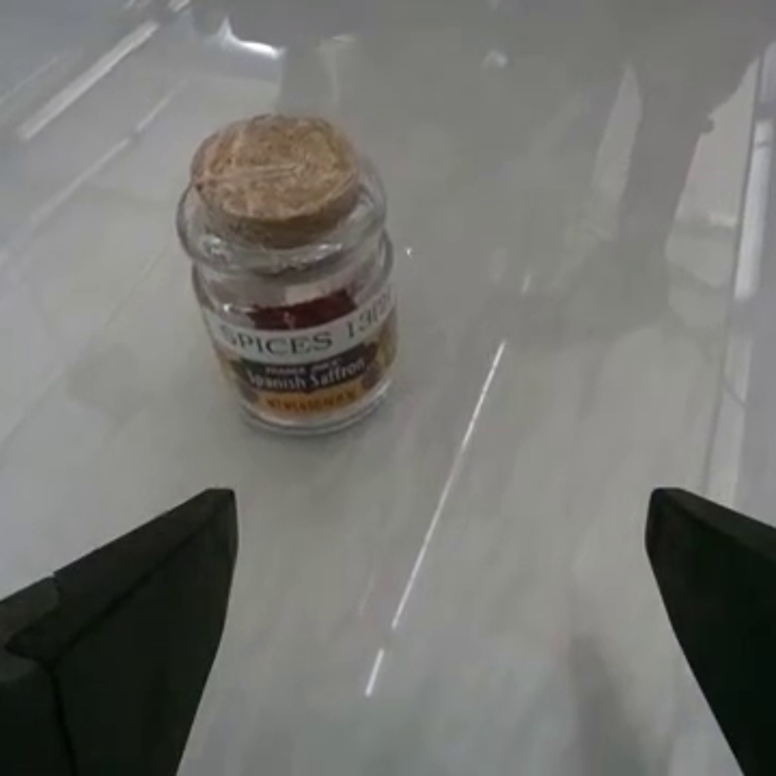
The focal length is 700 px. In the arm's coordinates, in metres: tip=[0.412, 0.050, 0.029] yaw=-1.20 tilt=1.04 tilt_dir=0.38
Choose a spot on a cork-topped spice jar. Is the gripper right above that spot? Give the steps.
Cork-topped spice jar: at (292, 268)
Where the gripper would land: (438, 606)
Offset right in the picture ≈ -0.025 m
Offset up in the picture ≈ 0.038 m
Picture right, in the arm's axes = (cos(yaw), sin(yaw)) = (cos(-1.20), sin(-1.20)) = (0.362, -0.932)
Picture up, in the arm's axes = (-sin(yaw), cos(yaw)) = (0.932, 0.362)
Move = offset right × picture right + offset up × picture up = -0.025 × (0.362, -0.932) + 0.038 × (0.932, 0.362) = (0.026, 0.037) m
New position = tip + move = (0.412, 0.050) + (0.026, 0.037) = (0.438, 0.087) m
Length of the move = √(0.026² + 0.037²) = 0.045 m
Lined up (within 0.02 m)? 0.045 ≥ 0.02, so no
